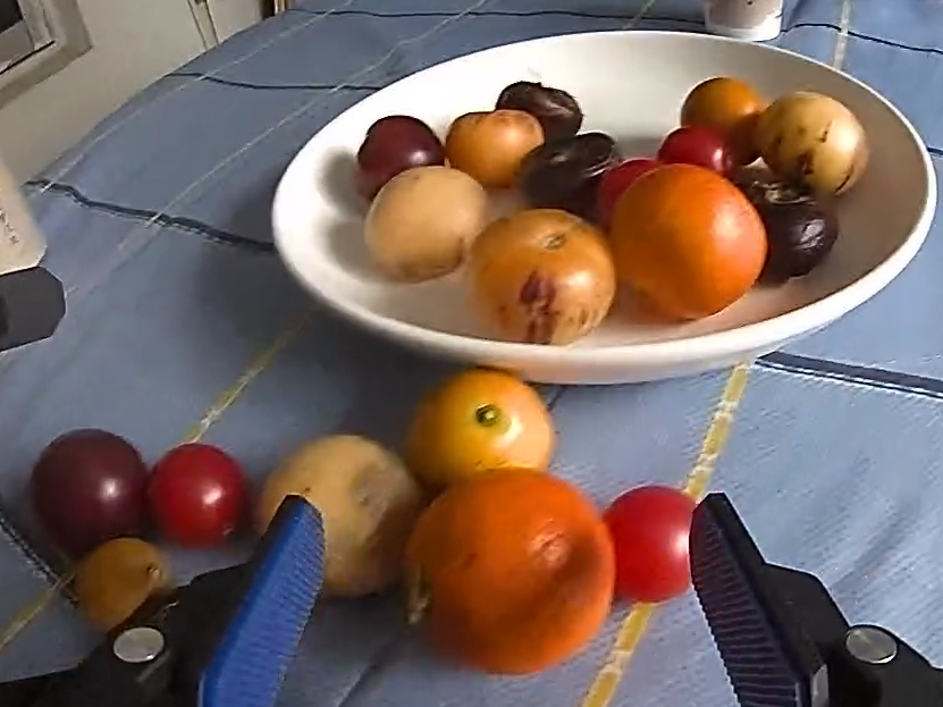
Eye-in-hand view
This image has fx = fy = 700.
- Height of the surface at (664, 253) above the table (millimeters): 40
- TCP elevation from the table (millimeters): 45
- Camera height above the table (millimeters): 158
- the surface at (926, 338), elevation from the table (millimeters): 0
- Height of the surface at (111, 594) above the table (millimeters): 19
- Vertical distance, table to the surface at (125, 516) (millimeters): 20
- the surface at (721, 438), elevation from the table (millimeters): 0
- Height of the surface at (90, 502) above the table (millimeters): 28
